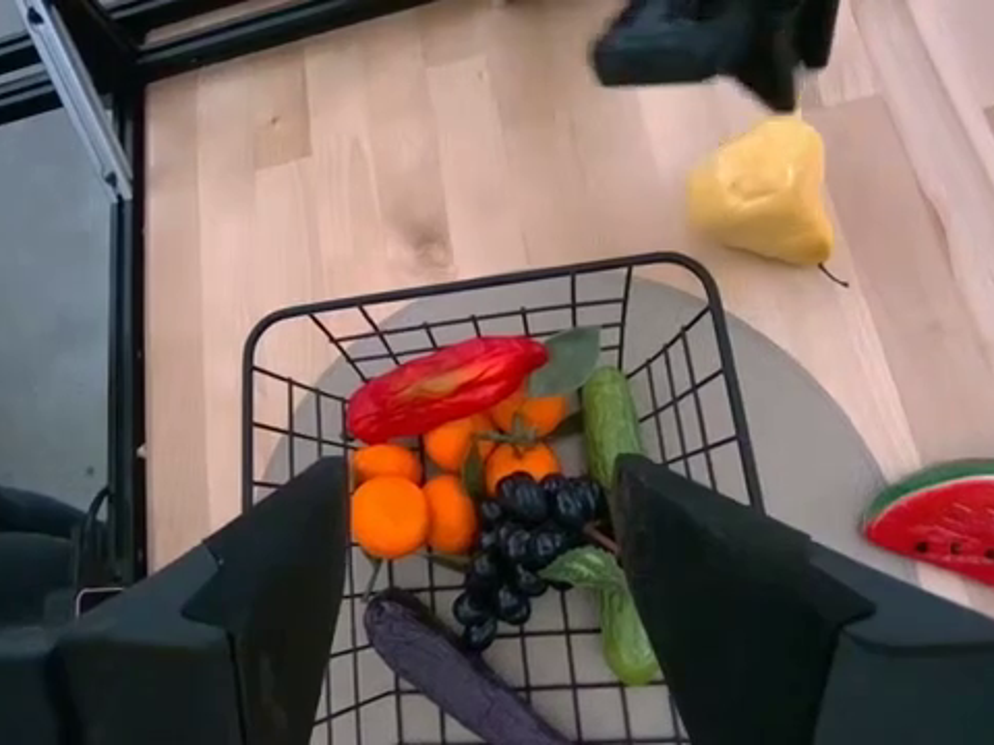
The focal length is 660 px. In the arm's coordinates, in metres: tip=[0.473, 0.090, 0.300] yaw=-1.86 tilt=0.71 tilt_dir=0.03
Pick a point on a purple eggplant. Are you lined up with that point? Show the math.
Purple eggplant: at (431, 646)
Spot straight below the gripper: (548, 546)
Gap right in the image ~ -0.070 m
Gap up in the image ~ -0.051 m
Image right, in the arm's axes = (cos(yaw), sin(yaw)) = (cos(-1.86), sin(-1.86)) = (-0.285, -0.958)
Image up, in the arm's axes = (-sin(yaw), cos(yaw)) = (0.958, -0.285)
Move = gap right * image right + gap up * image up = -0.070 * (-0.285, -0.958) + (-0.051) * (0.958, -0.285) = (-0.029, 0.082) m
Goal = tip + move = (0.473, 0.090) + (-0.029, 0.082) = (0.444, 0.172) m
Length of the move = sqrt((-0.029)**2 + 0.082**2) = 0.087 m
Lined up (within 0.02 m)? 0.087 >= 0.02, so no
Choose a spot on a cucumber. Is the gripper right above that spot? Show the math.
Cucumber: at (607, 423)
Spot straight below the gripper: (548, 546)
Gap right in the image ~ 0.033 m
Gap up in the image ~ 0.070 m
Image right, in the arm's axes = (cos(yaw), sin(yaw)) = (cos(-1.86), sin(-1.86)) = (-0.285, -0.958)
Image up, in the arm's axes = (-sin(yaw), cos(yaw)) = (0.958, -0.285)
Move = gap right * image right + gap up * image up = 0.033 * (-0.285, -0.958) + 0.070 * (0.958, -0.285) = (0.058, -0.052) m
Goal = tip + move = (0.473, 0.090) + (0.058, -0.052) = (0.531, 0.038) m
Length of the move = sqrt(0.058**2 + (-0.052)**2) = 0.078 m
Lined up (within 0.02 m)? 0.078 >= 0.02, so no
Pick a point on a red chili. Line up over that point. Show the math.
Red chili: at (446, 388)
Spot straight below the gripper: (548, 546)
Gap right in the image ~ -0.051 m
Gap up in the image ~ 0.083 m
Image right, in the arm's axes = (cos(yaw), sin(yaw)) = (cos(-1.86), sin(-1.86)) = (-0.285, -0.958)
Image up, in the arm's axes = (-sin(yaw), cos(yaw)) = (0.958, -0.285)
Move = gap right * image right + gap up * image up = -0.051 * (-0.285, -0.958) + 0.083 * (0.958, -0.285) = (0.094, 0.025) m
Goal = tip + move = (0.473, 0.090) + (0.094, 0.025) = (0.567, 0.115) m
Length of the move = sqrt(0.094**2 + 0.025**2) = 0.097 m
Lined up already (within 0.02 m)? 0.097 >= 0.02, so no
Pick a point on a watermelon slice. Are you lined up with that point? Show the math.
Watermelon slice: at (984, 526)
Spot straight below the gripper: (548, 546)
Gap right in the image ~ 0.214 m
Gap up in the image ~ 0.011 m
Image right, in the arm's axes = (cos(yaw), sin(yaw)) = (cos(-1.86), sin(-1.86)) = (-0.285, -0.958)
Image up, in the arm's axes = (-sin(yaw), cos(yaw)) = (0.958, -0.285)
Move = gap right * image right + gap up * image up = 0.214 * (-0.285, -0.958) + 0.011 * (0.958, -0.285) = (-0.050, -0.208) m
Goal = tip + move = (0.473, 0.090) + (-0.050, -0.208) = (0.423, -0.118) m
Length of the move = sqrt((-0.050)**2 + (-0.208)**2) = 0.214 m
Lined up (within 0.02 m)? 0.214 >= 0.02, so no
